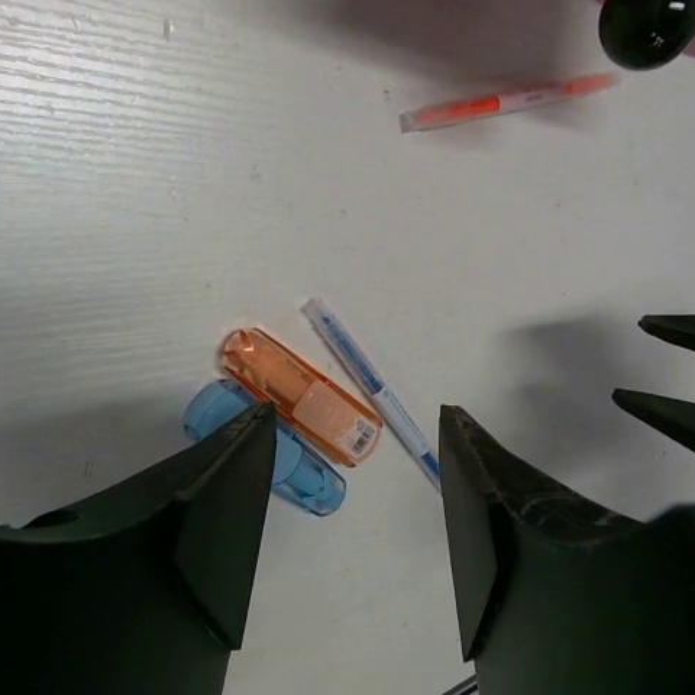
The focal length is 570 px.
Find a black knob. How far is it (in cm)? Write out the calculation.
Location: (642, 32)
Opposite edges: (600, 34), (694, 34)
Span in the image = 694 - 600 = 94 px
Physical span: about 2.8 cm
Depth = focal length * physical span / span in the image = 570 * 2.8 / 94 = 17.0 cm
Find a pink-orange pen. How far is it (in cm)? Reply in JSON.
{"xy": [446, 115], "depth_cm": 25.3}
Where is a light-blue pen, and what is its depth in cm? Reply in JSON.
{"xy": [317, 312], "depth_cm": 24.0}
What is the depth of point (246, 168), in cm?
21.1
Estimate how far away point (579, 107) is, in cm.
31.3
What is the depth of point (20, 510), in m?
0.19
